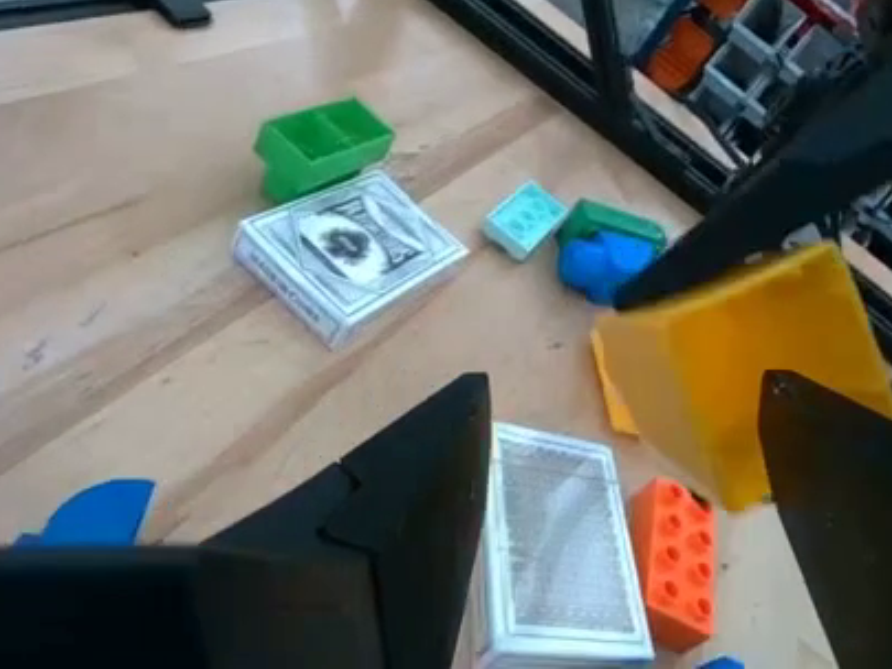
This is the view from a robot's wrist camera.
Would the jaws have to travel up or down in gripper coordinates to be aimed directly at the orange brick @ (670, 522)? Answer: Shift down.
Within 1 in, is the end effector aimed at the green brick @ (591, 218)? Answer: no
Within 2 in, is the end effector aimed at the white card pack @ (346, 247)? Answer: no
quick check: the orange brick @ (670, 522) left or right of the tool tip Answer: Right.
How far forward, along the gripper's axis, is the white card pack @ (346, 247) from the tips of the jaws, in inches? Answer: Around 8 in to go.
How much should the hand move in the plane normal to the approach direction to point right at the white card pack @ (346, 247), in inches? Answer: Shift 4 in left and 2 in down.
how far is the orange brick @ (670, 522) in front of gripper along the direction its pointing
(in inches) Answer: About 6 in along the axis.
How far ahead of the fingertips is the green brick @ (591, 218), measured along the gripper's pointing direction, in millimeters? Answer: 315 mm ahead.
